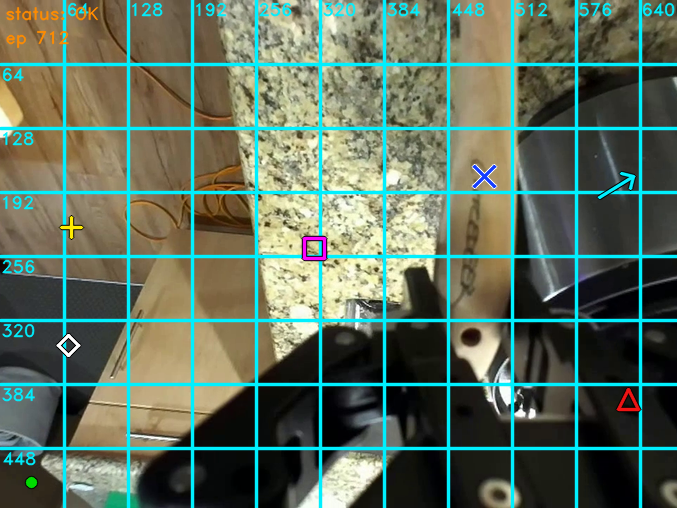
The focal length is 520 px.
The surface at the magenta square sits 537 mm from the camera.
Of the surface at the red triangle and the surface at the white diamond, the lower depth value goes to the surface at the red triangle.
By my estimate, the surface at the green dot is 3007 mm from the camera.
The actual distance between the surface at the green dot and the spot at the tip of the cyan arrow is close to 3563 mm.
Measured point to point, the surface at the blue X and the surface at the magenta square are 398 mm apart.
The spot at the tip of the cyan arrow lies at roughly 269 mm from the camera.
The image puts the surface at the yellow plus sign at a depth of 1967 mm.
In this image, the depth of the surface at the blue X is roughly 144 mm.
